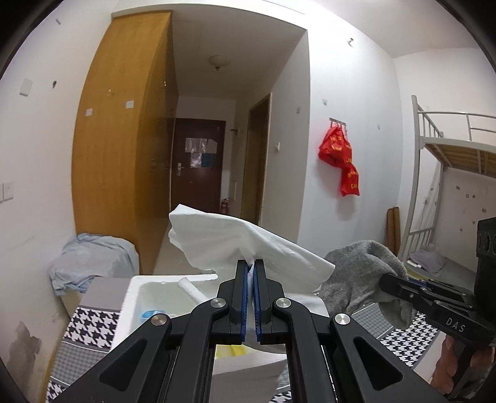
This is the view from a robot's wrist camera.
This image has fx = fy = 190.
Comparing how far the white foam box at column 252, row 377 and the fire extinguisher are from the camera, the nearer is the white foam box.
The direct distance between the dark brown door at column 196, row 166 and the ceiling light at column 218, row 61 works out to 212.7 cm.
